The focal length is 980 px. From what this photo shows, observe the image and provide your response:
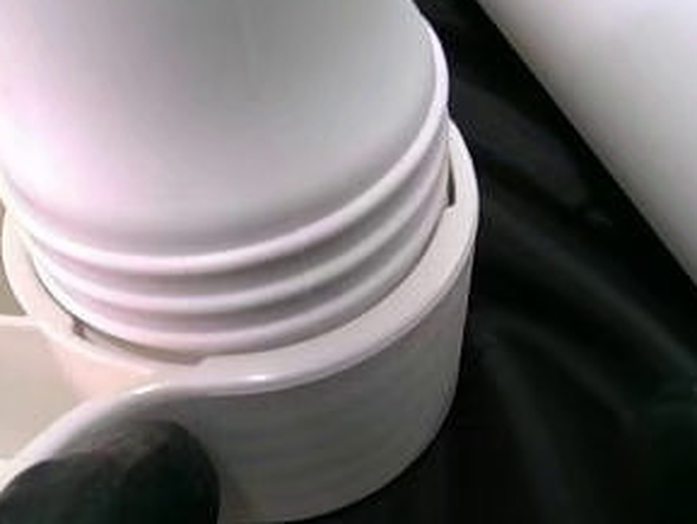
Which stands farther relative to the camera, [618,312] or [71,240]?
[618,312]

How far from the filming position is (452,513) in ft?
0.392

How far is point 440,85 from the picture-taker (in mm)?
98

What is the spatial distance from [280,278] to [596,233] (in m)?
0.080

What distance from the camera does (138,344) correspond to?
0.305 feet

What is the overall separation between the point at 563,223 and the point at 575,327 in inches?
0.93

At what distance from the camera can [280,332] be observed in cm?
9.1

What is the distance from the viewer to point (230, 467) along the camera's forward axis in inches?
3.97

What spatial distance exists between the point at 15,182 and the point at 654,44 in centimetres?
10.4

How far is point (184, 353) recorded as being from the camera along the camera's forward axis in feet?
0.304

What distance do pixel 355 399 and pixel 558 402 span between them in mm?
42

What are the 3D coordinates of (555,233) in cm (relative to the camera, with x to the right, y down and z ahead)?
(3.2, -0.4, 15.4)

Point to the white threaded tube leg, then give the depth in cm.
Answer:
(208, 61), 8.0 cm

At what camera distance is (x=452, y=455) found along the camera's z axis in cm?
12.6

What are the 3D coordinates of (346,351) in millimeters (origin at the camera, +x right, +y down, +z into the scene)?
(0, 9, 93)

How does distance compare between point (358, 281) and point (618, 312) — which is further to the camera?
point (618, 312)

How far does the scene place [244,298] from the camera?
89 mm

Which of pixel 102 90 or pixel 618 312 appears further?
pixel 618 312
